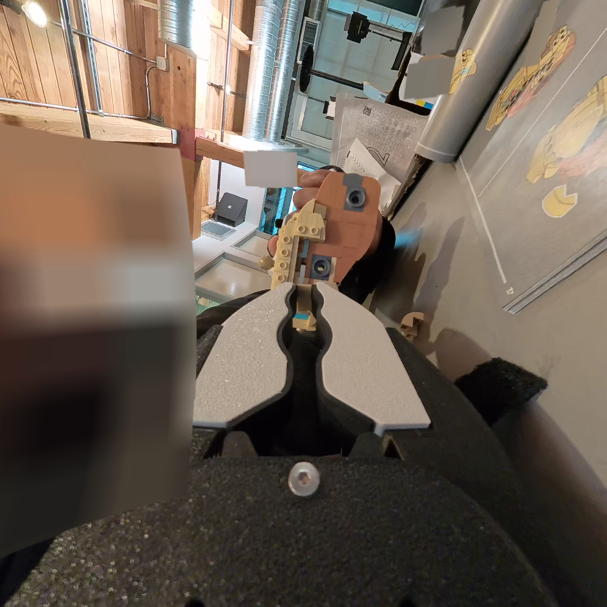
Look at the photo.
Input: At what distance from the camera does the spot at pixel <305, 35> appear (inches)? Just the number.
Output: 188.6
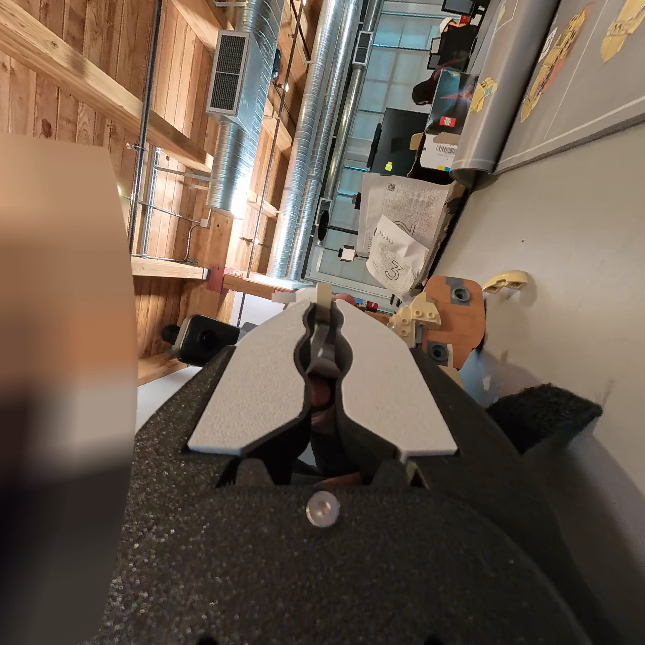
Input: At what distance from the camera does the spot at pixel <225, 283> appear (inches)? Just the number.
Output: 138.8
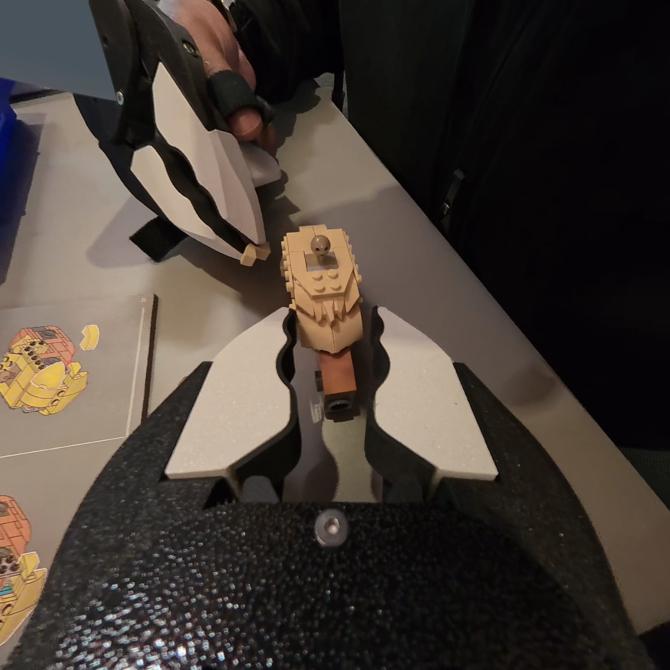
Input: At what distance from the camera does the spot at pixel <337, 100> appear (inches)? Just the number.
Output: 13.1
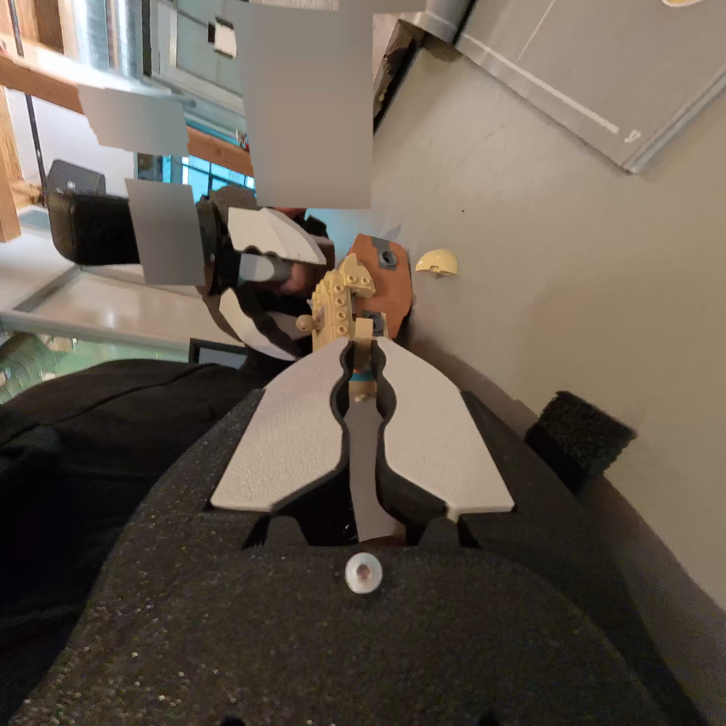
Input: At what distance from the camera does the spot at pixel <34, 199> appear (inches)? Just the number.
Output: 126.7
